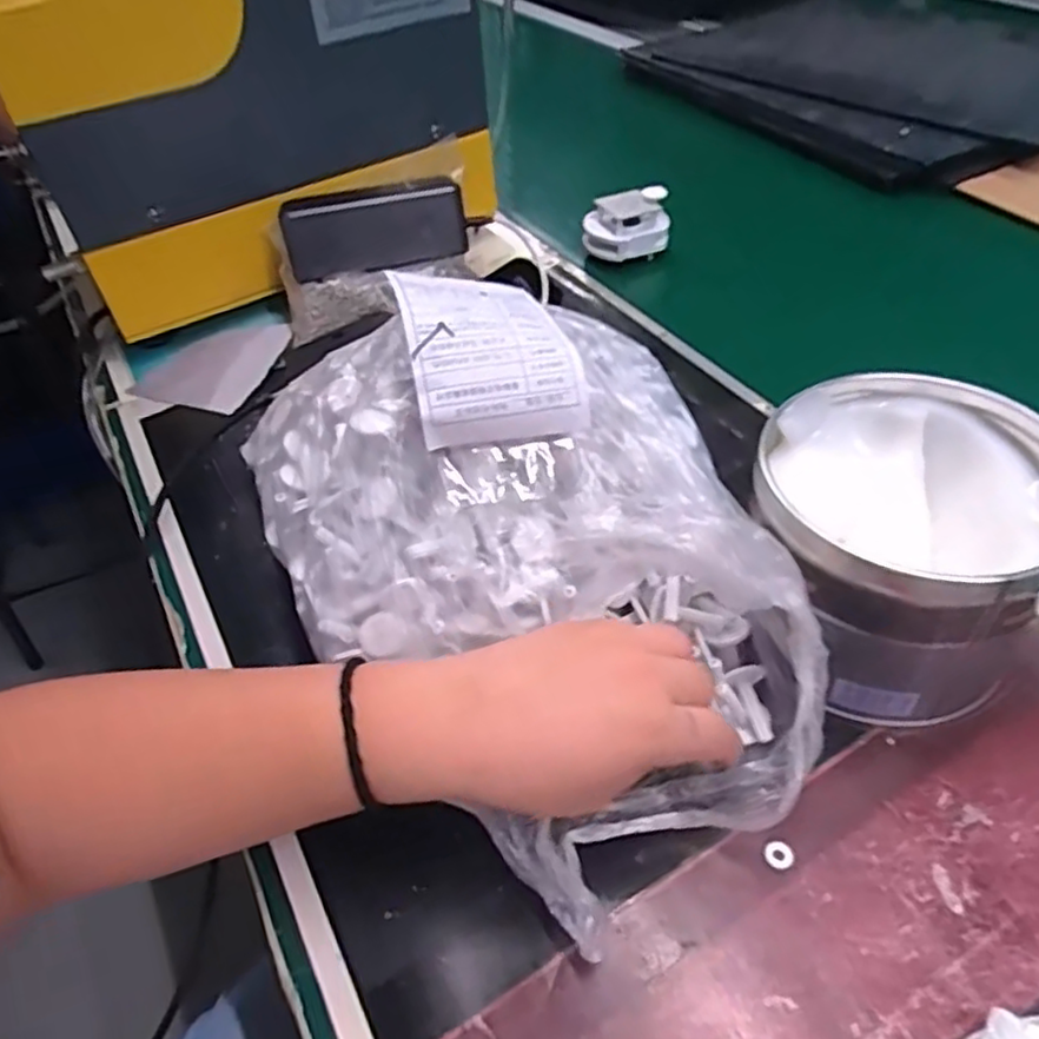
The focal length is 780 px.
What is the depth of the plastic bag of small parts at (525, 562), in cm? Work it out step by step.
Edges: (354, 339), (765, 829)
Actual size ≈ 28.0 cm
Size in pixels = √((765 - 354)² + (829 - 339)²) = 640 px
Distance = focal length · actual size / size in pixels = 780 · 28.0 / 640 = 34.1 cm
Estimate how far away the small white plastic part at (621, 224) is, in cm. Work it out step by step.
Edges: (581, 224), (671, 224)
Actual size ≈ 7.7 cm
Size in pixels = 671 - 581 = 90 px
Distance = focal length · actual size / size in pixels = 780 · 7.7 / 90 = 66.7 cm
